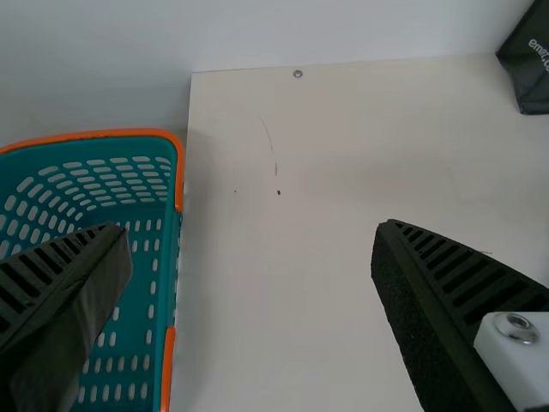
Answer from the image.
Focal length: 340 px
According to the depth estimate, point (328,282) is 392 mm from the camera.
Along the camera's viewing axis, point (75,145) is 446 mm out.
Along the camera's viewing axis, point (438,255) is 92 mm out.
